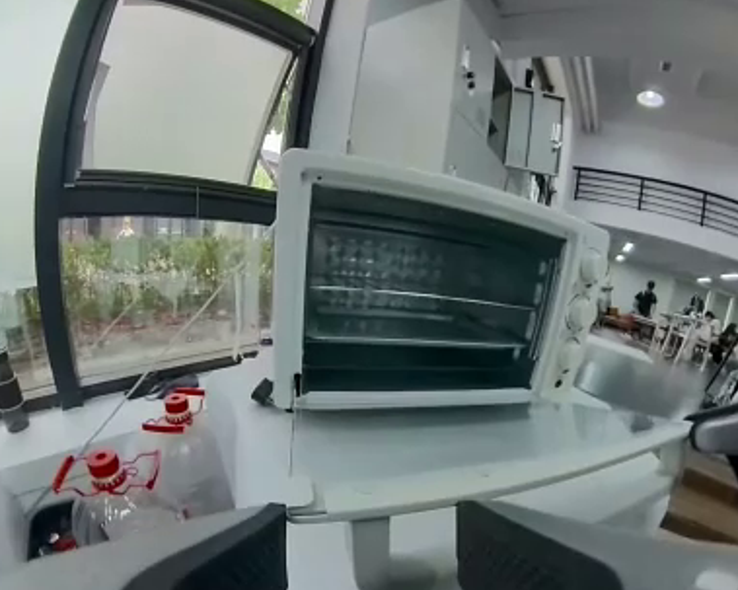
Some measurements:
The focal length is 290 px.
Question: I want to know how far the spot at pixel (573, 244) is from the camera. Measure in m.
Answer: Around 0.341 meters.

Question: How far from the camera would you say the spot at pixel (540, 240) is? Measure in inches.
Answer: Looks like 14.4 inches.

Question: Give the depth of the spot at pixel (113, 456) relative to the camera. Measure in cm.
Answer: Roughly 40.2 centimeters.

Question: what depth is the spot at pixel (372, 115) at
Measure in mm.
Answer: 1049 millimeters or so.

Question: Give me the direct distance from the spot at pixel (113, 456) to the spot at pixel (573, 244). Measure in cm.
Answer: Best guess: 84.3 centimeters.

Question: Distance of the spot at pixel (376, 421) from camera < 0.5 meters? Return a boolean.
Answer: true

